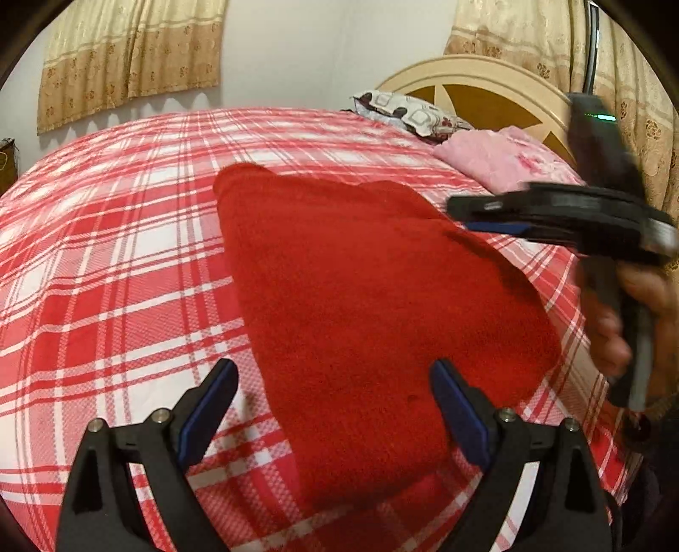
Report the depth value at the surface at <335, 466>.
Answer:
approximately 9 cm
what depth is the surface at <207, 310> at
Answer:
approximately 16 cm
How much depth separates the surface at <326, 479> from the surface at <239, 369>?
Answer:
approximately 5 cm
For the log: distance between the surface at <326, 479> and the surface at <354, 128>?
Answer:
approximately 88 cm
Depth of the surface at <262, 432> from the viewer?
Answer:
approximately 11 cm
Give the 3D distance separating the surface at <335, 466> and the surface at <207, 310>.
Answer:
approximately 13 cm
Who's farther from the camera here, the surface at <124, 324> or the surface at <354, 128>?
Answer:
the surface at <354, 128>
